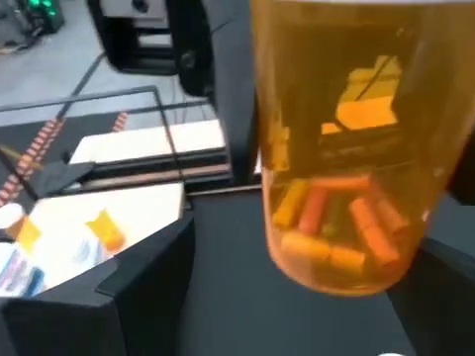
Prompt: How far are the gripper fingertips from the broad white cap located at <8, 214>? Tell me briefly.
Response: 331 millimetres.

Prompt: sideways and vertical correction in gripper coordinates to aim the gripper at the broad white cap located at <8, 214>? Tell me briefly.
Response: Go 257 millimetres to the left and 85 millimetres down.

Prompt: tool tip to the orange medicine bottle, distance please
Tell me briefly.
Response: Distance is 73 millimetres.

